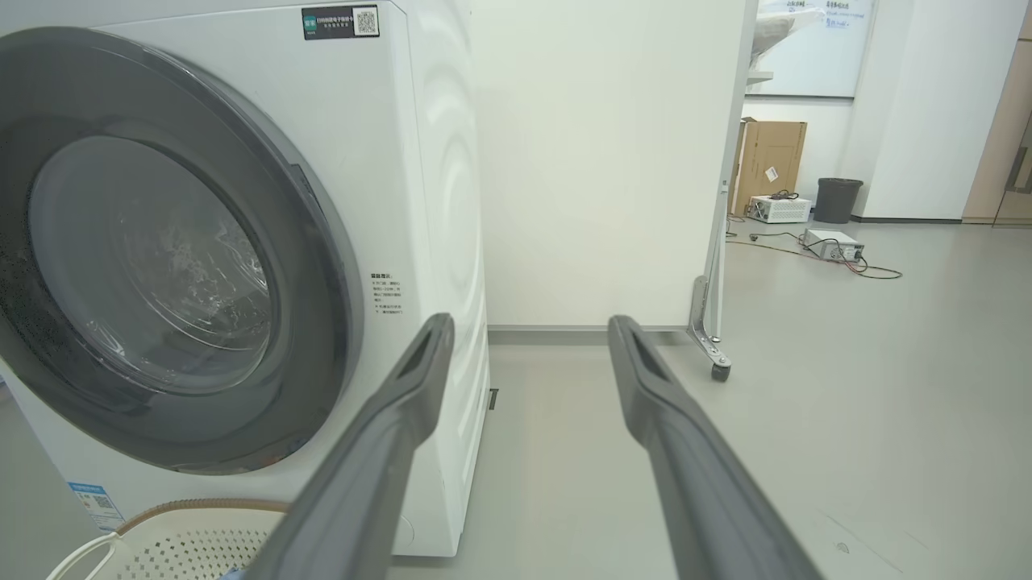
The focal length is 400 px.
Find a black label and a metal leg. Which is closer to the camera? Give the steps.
Black label: at (331, 21), depth ≈ 29.1 cm
Metal leg: at (697, 331), depth ≈ 108.4 cm
Depths: 29.1 < 108.4
Answer: black label
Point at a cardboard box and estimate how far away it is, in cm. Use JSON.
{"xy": [768, 151], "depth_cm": 257.9}
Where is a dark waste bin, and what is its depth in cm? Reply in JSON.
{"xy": [836, 190], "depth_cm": 239.4}
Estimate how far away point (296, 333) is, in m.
0.39
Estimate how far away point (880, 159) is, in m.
2.24
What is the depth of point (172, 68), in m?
0.28
